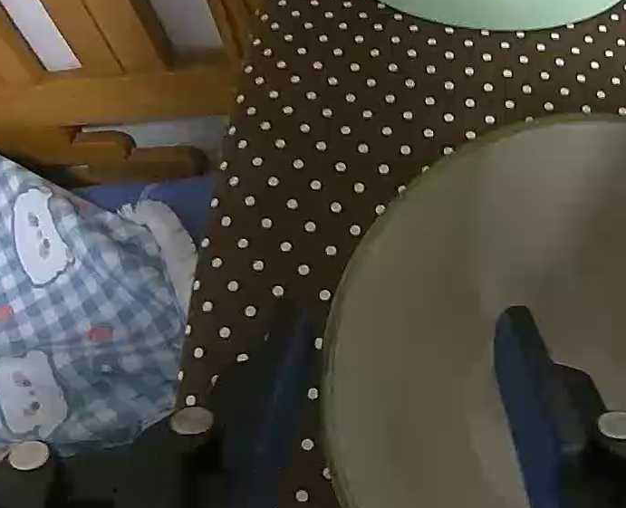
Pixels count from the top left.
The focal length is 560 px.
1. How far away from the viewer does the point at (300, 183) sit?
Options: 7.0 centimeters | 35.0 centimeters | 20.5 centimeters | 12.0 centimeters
20.5 centimeters
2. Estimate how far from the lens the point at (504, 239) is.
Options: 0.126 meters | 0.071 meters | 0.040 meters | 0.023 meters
0.126 meters
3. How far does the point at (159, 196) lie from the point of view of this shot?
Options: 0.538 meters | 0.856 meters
0.538 meters
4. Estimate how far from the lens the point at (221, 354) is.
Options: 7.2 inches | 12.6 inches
7.2 inches
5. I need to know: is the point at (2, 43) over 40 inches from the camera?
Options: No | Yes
No
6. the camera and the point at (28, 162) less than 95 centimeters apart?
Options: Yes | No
Yes
